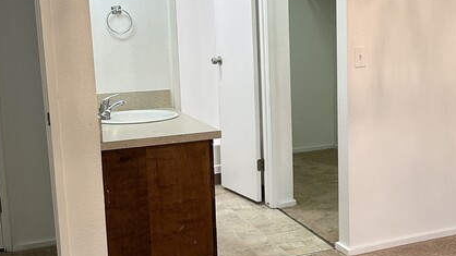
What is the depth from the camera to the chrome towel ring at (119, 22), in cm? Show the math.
Opposite edges: (119, 5), (119, 39)
True size across the line of sight ~ 20.5 cm
Size in the image = 39 - 5 = 34 px
Focal length ~ 660 px
Distance from the camera = focal length * true size / size in the image = 660 * 20.5 / 34 = 397.9 cm
